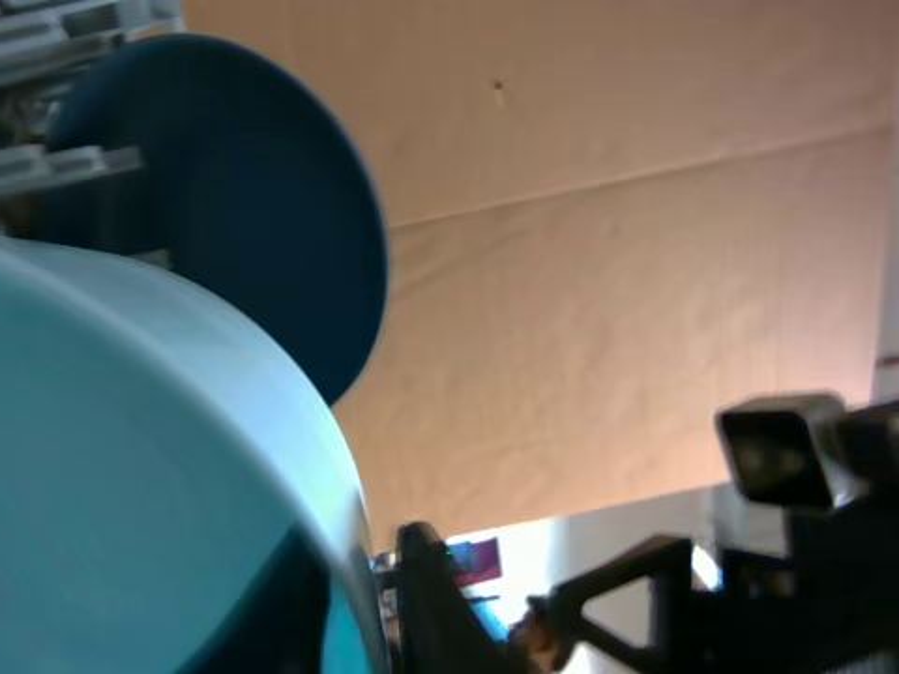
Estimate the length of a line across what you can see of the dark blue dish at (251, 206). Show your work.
True span ≈ 17.6 cm
Opposite edges: (63, 105), (386, 278)
Span in pixels = √((386 − 63)² + (278 − 105)²) = 366 px
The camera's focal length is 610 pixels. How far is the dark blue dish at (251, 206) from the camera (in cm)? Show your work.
Depth = focal length × true span ÷ span in pixels = 610 × 17.6 ÷ 366 = 29.3 cm
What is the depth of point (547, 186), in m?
0.639
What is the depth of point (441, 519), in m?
0.769
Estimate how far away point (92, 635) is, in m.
0.130
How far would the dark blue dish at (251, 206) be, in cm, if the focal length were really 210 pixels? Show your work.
Depth = focal length × true span ÷ span in pixels = 210 × 17.6 ÷ 366 = 10.1 cm
